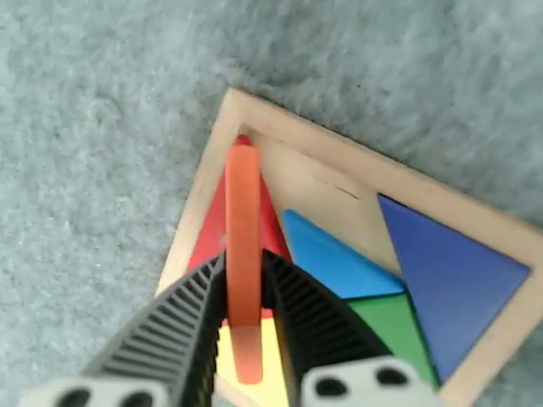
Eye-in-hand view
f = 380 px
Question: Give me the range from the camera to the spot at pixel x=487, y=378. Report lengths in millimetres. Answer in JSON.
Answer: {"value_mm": 128}

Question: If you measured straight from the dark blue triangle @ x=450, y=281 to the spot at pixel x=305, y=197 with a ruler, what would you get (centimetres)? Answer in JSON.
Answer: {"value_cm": 5.5}

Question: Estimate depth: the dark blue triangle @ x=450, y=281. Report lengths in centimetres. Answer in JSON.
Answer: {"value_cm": 12.4}

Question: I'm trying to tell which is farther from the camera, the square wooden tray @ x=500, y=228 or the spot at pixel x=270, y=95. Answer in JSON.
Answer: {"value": "spot at pixel x=270, y=95"}

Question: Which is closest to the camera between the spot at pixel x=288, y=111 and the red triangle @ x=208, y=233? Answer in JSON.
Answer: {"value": "spot at pixel x=288, y=111"}

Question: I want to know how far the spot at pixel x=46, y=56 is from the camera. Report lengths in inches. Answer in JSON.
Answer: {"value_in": 6.5}

